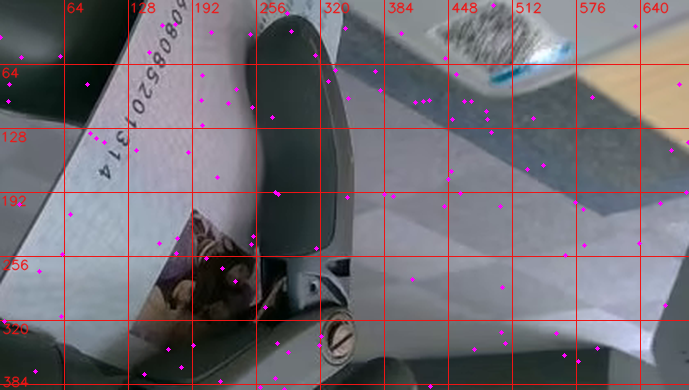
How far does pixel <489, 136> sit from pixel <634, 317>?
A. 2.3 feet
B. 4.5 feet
B

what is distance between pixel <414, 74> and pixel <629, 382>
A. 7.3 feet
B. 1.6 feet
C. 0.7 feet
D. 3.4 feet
A

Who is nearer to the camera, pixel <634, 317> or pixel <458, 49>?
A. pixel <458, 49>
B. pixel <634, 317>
A

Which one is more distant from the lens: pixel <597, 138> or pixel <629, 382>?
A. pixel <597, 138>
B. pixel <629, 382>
B

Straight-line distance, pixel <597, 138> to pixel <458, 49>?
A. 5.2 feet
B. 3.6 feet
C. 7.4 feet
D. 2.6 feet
A

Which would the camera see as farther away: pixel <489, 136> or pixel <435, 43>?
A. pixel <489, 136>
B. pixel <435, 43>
A

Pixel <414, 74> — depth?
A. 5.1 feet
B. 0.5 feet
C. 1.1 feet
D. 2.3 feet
A

